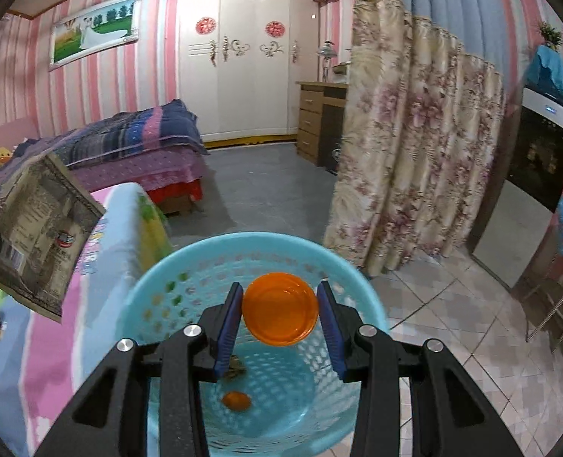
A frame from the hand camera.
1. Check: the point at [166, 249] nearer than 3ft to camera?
yes
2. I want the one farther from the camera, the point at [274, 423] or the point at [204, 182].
the point at [204, 182]
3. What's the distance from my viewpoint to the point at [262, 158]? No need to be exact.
7ft
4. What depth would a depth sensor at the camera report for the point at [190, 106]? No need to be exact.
7ft
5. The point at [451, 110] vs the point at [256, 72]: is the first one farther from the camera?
no
